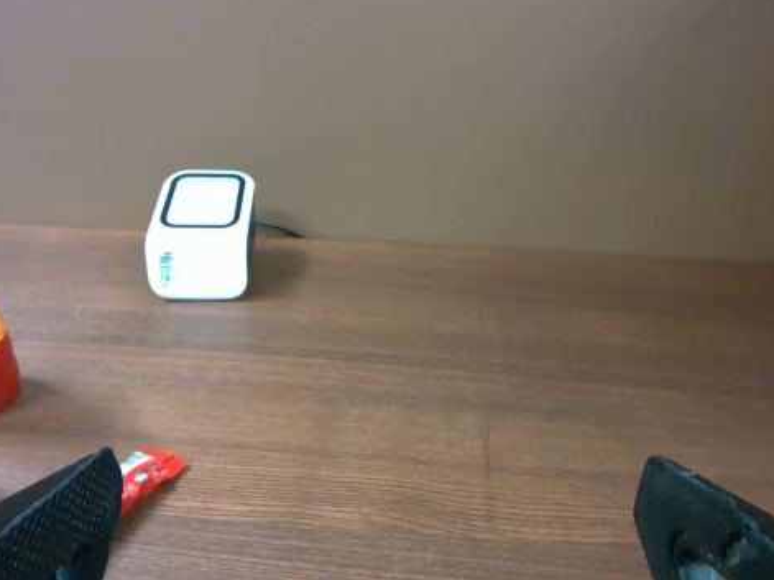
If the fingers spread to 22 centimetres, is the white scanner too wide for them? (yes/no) No.
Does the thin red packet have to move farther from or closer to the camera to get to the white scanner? Farther.
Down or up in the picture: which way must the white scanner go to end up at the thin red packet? Down.
